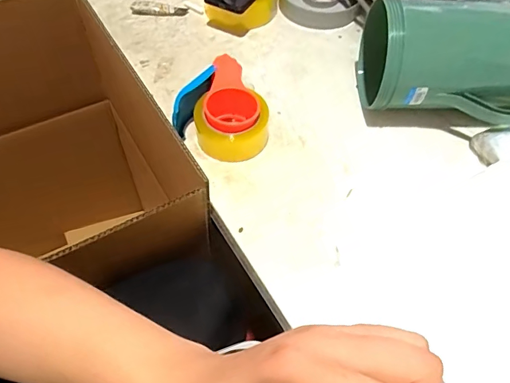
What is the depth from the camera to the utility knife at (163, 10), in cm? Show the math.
Opposite edges: (130, 7), (188, 11)
Physical size across the line of sight: about 11.1 cm
Size in pixels = sqrt((188 - 130)^2 + (11 - 7)^2) = 58 px
Focal length: about 420 px
Depth = focal length * physical size / size in pixels = 420 * 11.1 / 58 = 80.4 cm
